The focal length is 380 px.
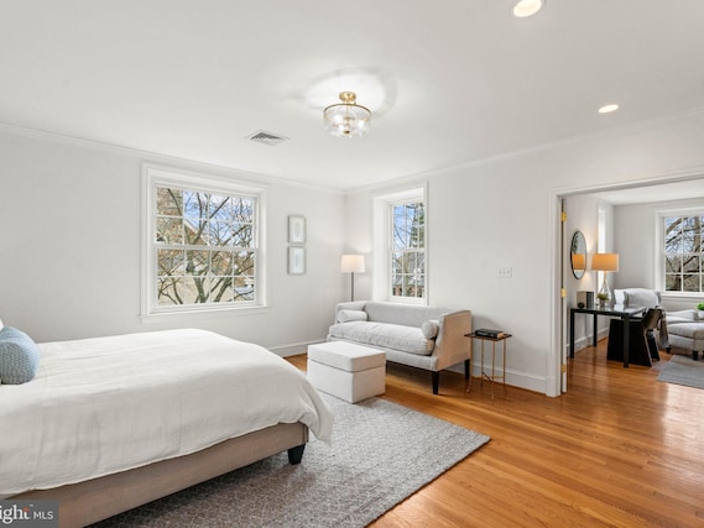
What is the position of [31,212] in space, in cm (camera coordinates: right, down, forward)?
(-287, -47, 354)

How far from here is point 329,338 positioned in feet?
16.0

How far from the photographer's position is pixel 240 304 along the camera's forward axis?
500 cm

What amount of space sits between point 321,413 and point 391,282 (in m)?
3.47

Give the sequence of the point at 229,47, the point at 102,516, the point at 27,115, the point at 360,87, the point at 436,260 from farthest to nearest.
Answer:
the point at 436,260
the point at 27,115
the point at 360,87
the point at 229,47
the point at 102,516

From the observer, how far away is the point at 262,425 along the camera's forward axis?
220 cm

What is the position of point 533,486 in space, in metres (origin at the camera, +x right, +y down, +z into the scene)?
(1.06, 1.29, 2.15)

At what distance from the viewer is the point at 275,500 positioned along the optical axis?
207 cm

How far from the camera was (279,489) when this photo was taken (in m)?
2.17

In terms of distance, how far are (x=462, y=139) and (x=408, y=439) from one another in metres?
2.66

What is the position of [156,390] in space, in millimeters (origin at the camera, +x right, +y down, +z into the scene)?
(-985, 639, 1968)

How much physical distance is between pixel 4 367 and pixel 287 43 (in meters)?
2.22

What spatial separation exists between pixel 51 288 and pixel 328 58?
3.31 meters

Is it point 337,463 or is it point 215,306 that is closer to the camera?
point 337,463

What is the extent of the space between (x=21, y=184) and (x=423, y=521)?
13.6 ft

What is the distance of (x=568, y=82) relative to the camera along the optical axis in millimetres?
2415

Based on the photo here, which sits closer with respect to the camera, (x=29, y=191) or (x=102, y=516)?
(x=102, y=516)

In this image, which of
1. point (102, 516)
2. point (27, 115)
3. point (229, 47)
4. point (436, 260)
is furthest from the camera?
point (436, 260)

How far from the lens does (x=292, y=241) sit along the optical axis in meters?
5.37

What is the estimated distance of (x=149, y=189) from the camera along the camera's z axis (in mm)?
4226

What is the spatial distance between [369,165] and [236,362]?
2.95 meters

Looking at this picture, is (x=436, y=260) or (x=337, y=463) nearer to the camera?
(x=337, y=463)

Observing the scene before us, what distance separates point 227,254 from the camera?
495 centimetres
